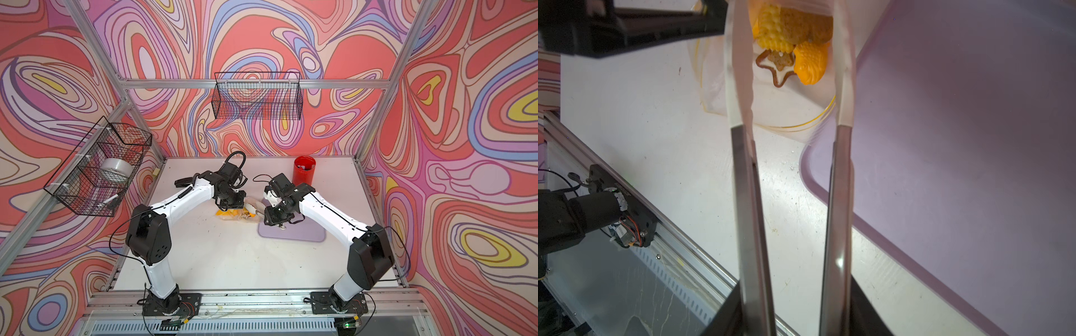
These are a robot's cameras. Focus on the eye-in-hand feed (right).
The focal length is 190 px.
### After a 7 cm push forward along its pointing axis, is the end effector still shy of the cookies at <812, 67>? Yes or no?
Yes

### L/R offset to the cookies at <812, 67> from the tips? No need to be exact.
Right 1 cm

